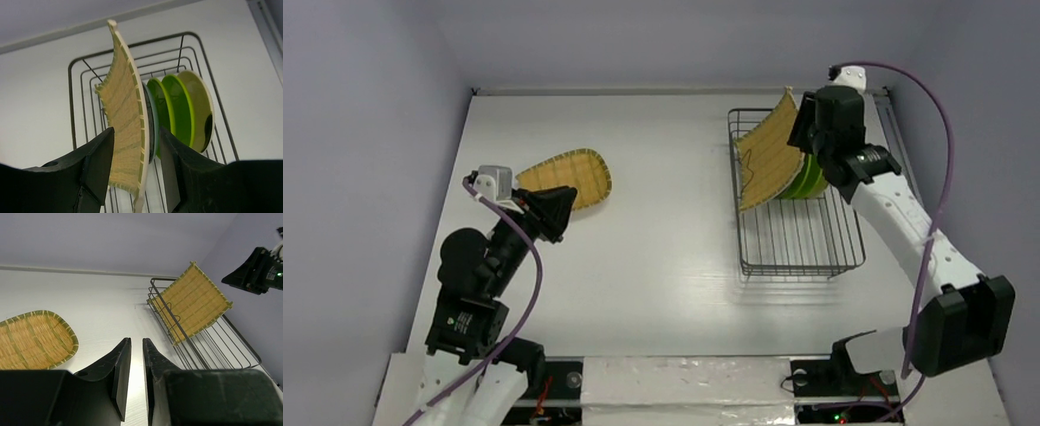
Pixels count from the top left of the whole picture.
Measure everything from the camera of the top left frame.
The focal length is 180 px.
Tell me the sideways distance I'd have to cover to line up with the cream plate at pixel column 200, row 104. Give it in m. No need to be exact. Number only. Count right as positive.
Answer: 0.09
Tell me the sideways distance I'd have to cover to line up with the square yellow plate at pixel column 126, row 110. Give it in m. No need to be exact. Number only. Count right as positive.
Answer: -0.02
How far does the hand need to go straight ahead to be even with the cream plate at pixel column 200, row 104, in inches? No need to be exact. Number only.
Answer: 3
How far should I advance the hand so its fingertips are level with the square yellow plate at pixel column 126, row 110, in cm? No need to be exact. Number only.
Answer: 8
